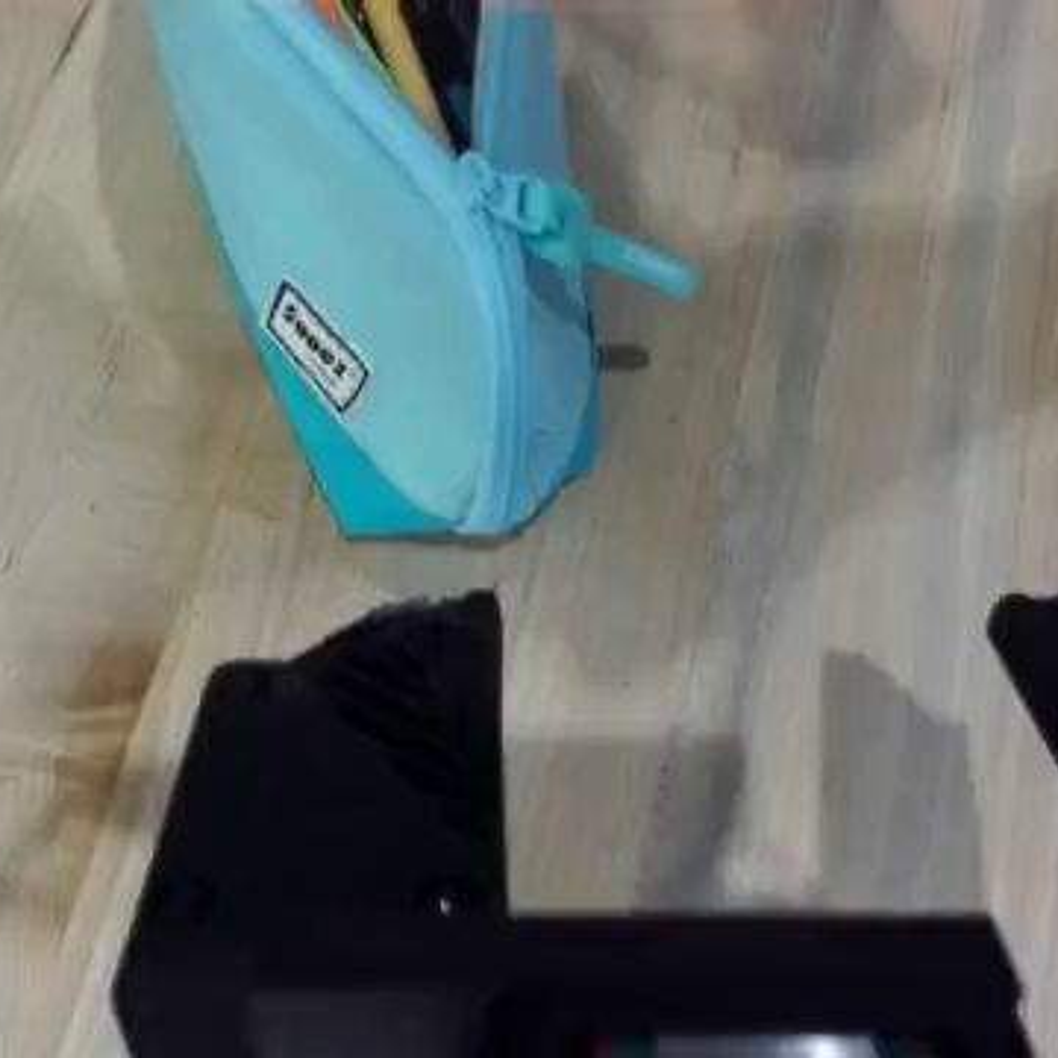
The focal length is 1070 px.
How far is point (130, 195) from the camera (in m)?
0.32
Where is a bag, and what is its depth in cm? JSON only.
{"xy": [409, 248], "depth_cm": 23.5}
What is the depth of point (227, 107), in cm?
25.8
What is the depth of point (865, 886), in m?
0.28
